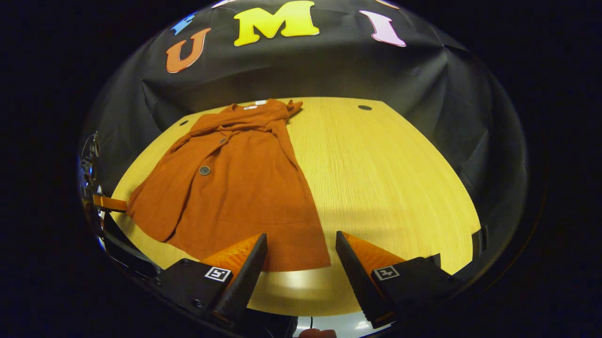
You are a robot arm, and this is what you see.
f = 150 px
- So is the spot at x=221, y=123 further from the camera than 70 cm, would you say?
- Nope
- Is the spot at x=285, y=181 farther from the camera than the spot at x=300, y=263, or is it the other way around? Reply in plain English.
- That's the spot at x=285, y=181.
- Less than 10 cm from the camera: is that where the spot at x=237, y=232 is?
- Nope
- What distance separates the spot at x=181, y=153 from the spot at x=285, y=181? Reply in plain English.
- 31.7 cm
- Is the spot at x=262, y=132 less than 25 cm from the camera?
- Nope
- Find the depth of the spot at x=275, y=180. Reply in plain English.
- Approximately 23.5 cm.
